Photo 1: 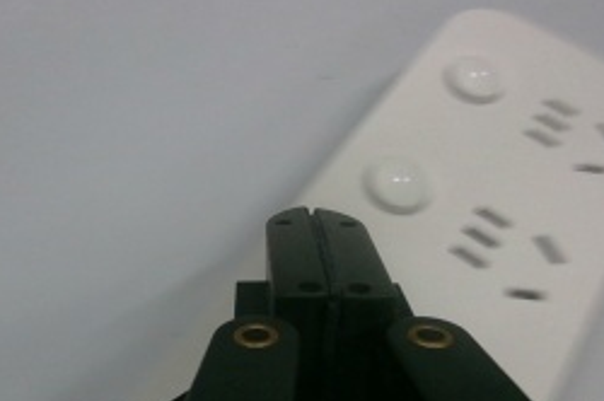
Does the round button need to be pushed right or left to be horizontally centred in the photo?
Left
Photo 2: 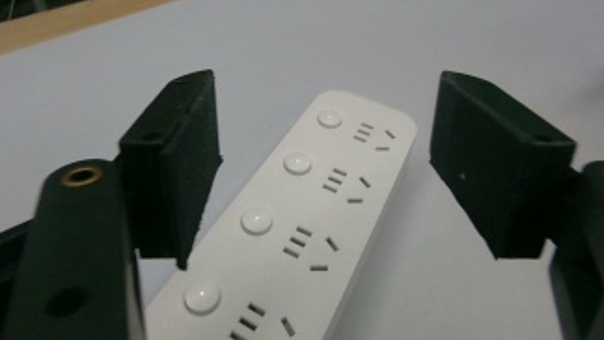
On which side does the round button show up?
Left
